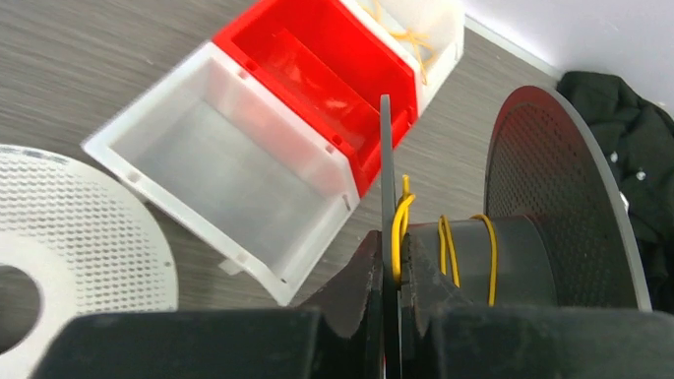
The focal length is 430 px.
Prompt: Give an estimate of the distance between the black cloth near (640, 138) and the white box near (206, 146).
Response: 0.60 meters

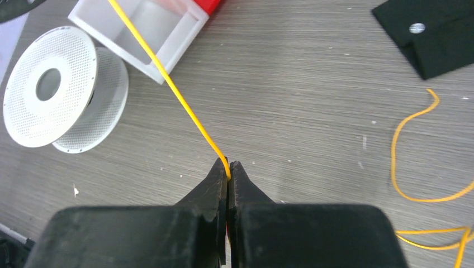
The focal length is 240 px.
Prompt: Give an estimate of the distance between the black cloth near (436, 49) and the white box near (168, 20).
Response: 0.37 meters

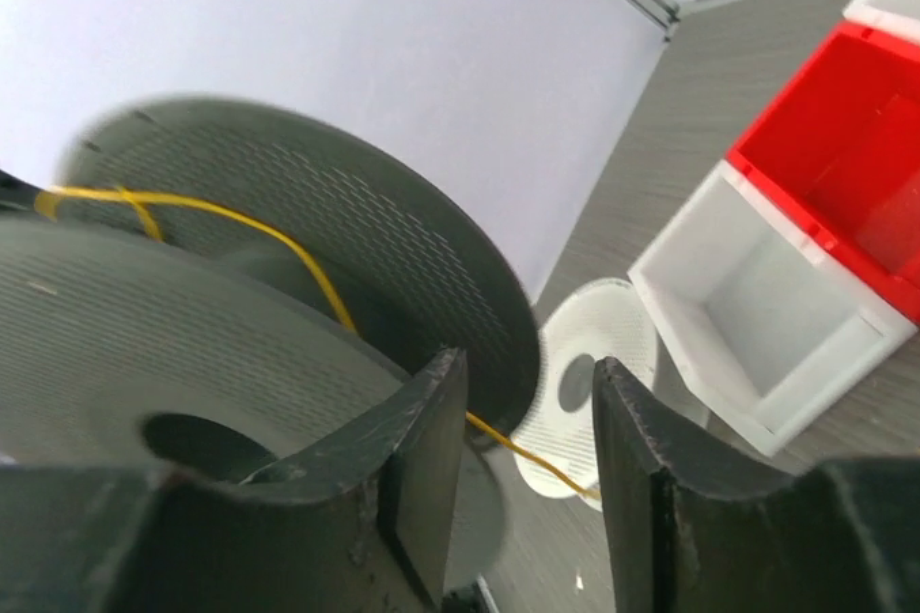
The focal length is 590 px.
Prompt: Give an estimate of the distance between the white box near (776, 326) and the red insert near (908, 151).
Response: 0.15 meters

